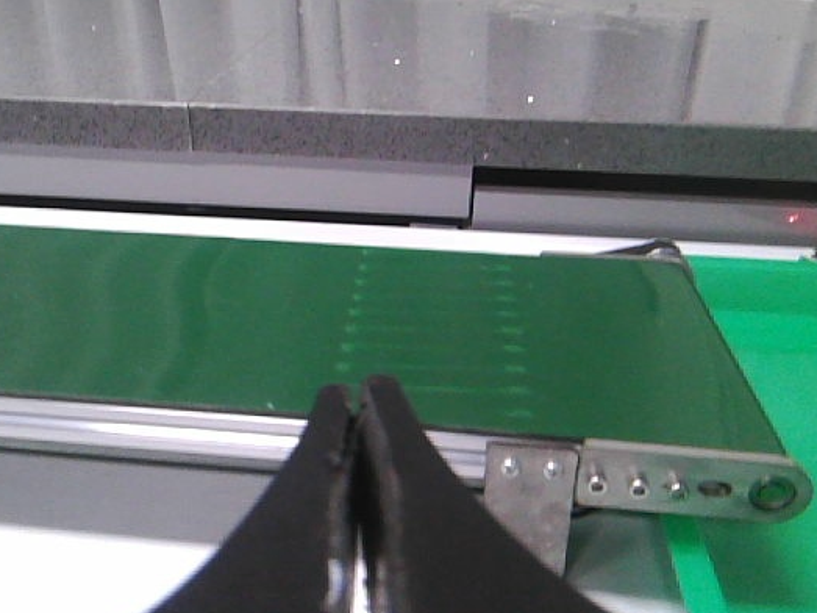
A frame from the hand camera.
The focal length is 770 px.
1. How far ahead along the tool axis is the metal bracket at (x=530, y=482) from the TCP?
147 millimeters ahead.
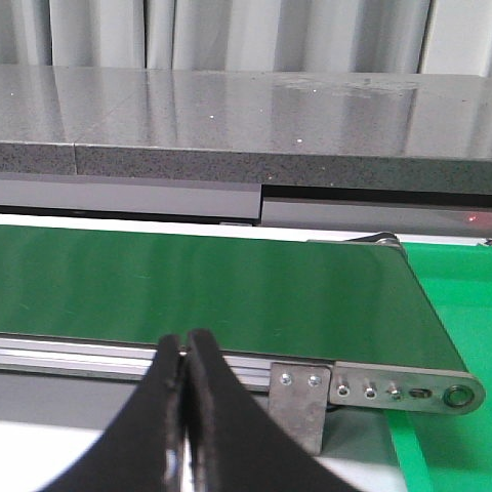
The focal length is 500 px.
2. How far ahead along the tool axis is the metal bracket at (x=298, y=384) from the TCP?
149 millimeters ahead.
